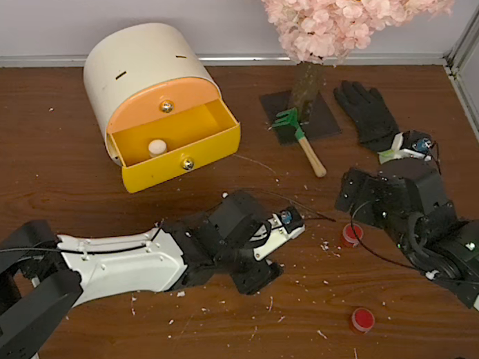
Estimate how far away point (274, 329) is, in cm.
83.5
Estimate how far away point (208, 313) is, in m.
0.851
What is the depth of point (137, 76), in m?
0.873
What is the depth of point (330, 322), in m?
0.838
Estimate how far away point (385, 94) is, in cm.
115.9
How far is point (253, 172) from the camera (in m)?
1.036
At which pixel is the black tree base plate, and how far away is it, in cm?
(319, 121), 110.5 cm
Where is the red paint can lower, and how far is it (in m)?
(363, 318), 0.814 m
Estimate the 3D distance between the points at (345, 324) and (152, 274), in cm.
43.2
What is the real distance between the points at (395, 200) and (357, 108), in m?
0.563
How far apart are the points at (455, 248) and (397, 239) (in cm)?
9.0
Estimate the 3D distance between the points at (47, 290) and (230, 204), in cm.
29.1
